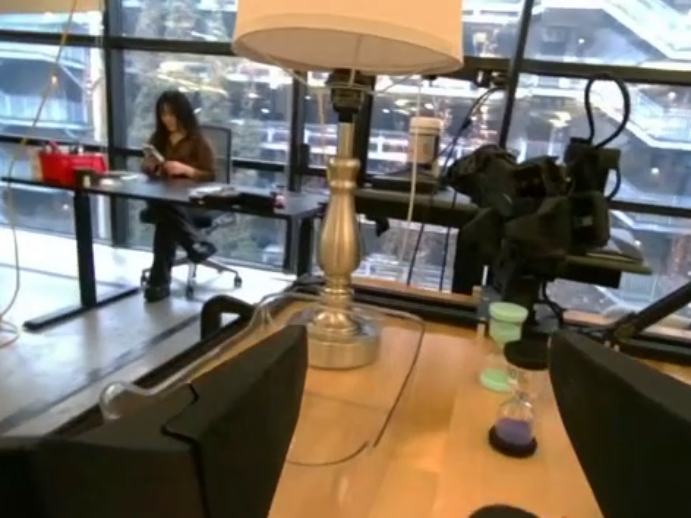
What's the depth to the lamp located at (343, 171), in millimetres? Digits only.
569
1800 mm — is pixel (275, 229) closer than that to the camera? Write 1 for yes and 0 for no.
0
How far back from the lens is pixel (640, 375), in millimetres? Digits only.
75
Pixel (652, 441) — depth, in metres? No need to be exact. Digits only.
0.07
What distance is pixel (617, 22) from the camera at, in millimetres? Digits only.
2806
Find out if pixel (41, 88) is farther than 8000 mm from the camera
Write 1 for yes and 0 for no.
0
